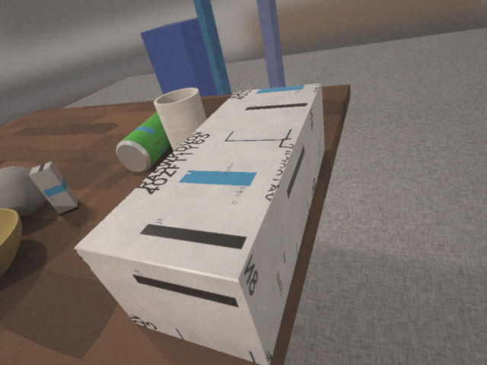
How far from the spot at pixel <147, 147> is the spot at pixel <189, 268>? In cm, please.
29.0

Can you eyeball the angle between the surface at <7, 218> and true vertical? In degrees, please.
25

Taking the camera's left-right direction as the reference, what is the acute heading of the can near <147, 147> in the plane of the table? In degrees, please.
76

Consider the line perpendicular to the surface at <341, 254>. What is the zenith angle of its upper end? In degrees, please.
0

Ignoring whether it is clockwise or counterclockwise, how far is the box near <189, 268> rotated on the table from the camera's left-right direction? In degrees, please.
69

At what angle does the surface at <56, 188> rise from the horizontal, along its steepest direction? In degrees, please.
90

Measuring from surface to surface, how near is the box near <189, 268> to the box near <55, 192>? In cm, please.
18.5

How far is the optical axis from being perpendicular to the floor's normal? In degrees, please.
34

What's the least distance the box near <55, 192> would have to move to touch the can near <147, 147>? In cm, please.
7.1

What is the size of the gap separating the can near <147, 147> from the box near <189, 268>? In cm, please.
12.3

